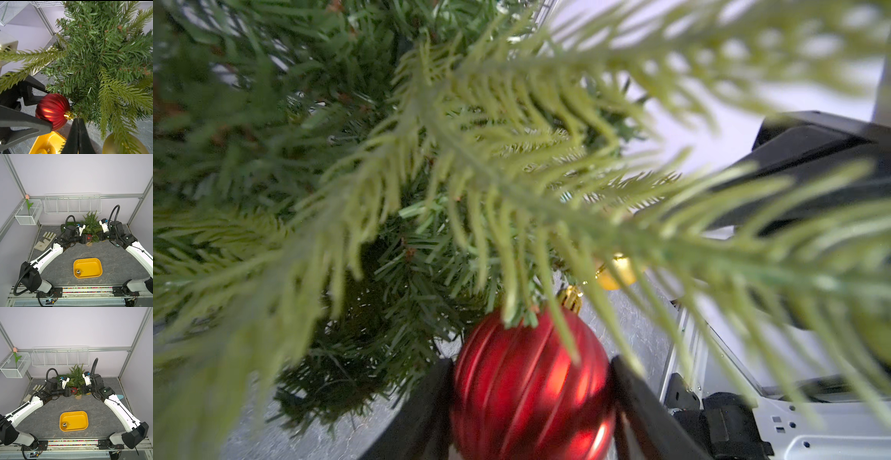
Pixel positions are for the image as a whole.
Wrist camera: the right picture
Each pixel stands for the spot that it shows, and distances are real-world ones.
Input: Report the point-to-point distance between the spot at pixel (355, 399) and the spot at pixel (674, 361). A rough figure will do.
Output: 23 in
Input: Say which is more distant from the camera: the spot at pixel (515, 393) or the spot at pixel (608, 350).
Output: The spot at pixel (608, 350)
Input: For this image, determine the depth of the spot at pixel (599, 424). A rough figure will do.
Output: 3 in
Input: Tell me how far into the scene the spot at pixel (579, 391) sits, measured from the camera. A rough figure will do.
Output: 3 in
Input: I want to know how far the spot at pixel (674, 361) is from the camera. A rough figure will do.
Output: 21 in
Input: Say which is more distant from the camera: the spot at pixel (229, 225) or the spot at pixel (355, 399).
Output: The spot at pixel (355, 399)
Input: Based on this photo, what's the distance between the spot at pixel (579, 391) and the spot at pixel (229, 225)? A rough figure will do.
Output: 5 in
